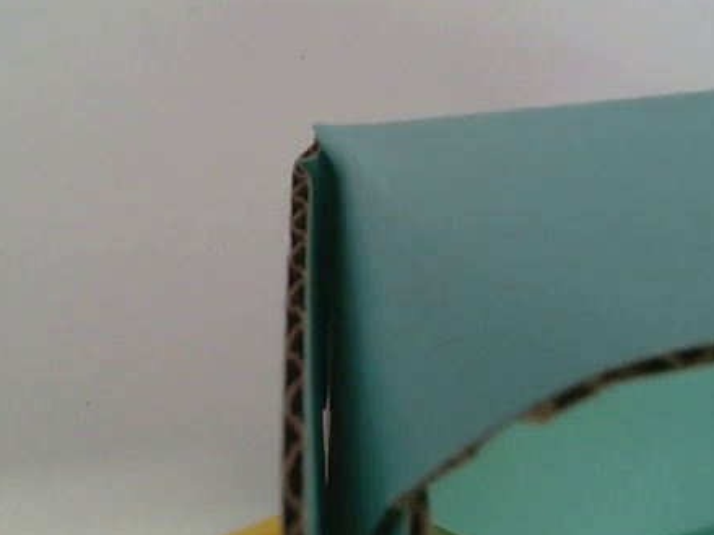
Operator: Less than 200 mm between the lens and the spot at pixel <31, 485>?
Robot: Yes
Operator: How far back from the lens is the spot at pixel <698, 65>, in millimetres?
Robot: 317 mm
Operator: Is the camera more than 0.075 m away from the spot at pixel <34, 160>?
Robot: Yes
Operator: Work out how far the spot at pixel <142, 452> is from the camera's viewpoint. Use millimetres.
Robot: 165 mm
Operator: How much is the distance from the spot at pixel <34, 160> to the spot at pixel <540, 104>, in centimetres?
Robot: 19.2 cm
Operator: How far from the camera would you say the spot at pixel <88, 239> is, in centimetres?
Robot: 17.9 cm
